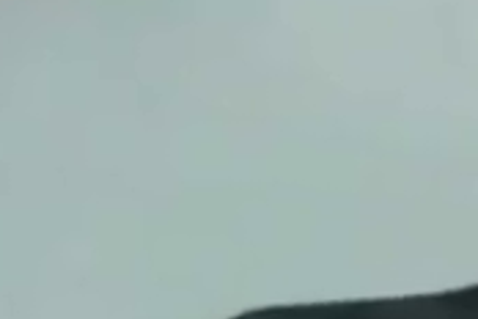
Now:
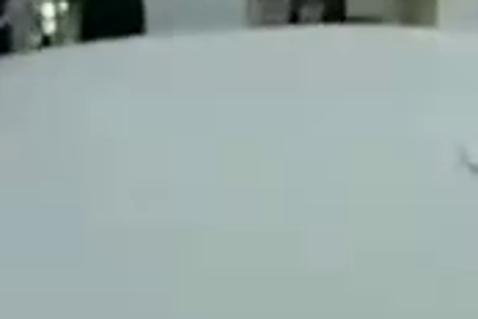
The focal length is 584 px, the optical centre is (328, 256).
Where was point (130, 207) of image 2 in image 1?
[341, 33]
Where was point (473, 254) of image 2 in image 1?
out of view
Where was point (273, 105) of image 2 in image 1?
out of view
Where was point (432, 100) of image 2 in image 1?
out of view
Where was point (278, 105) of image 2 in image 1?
out of view
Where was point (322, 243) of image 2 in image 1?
out of view
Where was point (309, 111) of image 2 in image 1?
out of view
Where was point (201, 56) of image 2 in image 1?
out of view
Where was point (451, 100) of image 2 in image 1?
out of view
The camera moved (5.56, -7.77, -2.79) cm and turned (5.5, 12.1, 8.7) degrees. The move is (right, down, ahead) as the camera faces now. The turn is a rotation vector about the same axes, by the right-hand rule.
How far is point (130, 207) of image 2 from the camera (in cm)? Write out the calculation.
In image 1: (341, 33)
Lens distortion: too large to triangulate
Depth ≈ 43.1 cm
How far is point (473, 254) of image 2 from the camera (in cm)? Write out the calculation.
In image 1: out of view, so can't triangulate
Depth ≈ 37.1 cm
